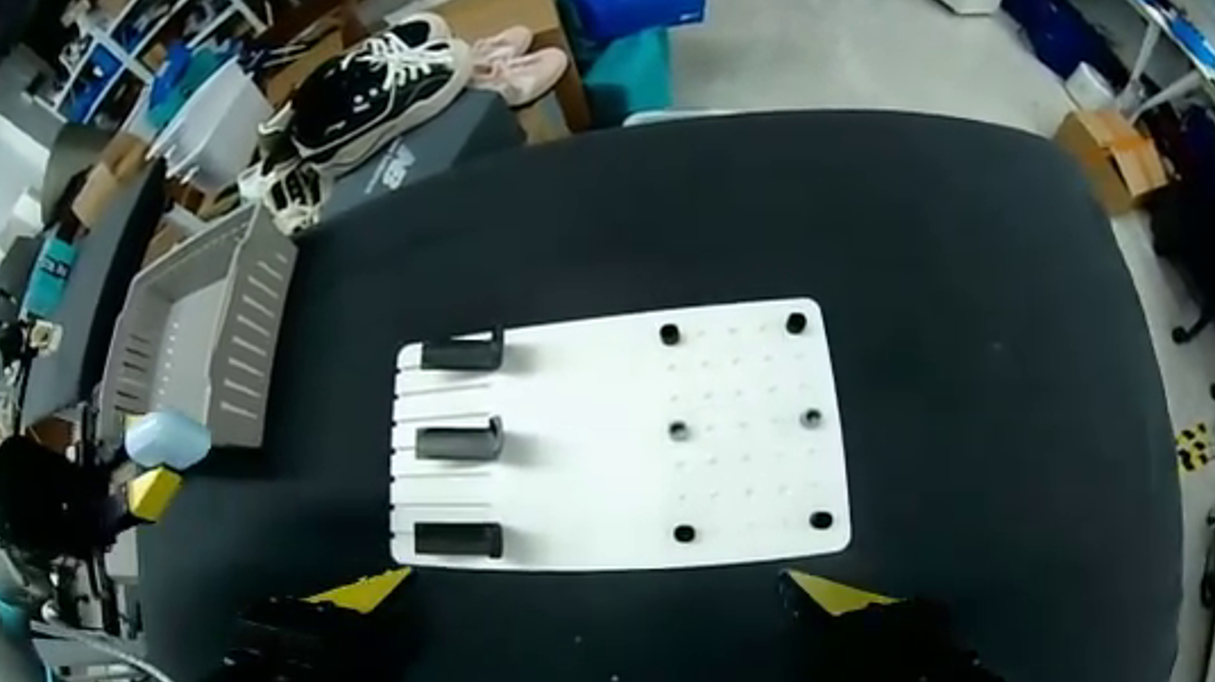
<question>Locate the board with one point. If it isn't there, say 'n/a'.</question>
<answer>(728, 490)</answer>
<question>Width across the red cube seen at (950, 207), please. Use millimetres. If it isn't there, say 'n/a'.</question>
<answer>n/a</answer>
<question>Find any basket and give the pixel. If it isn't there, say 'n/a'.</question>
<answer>(196, 320)</answer>
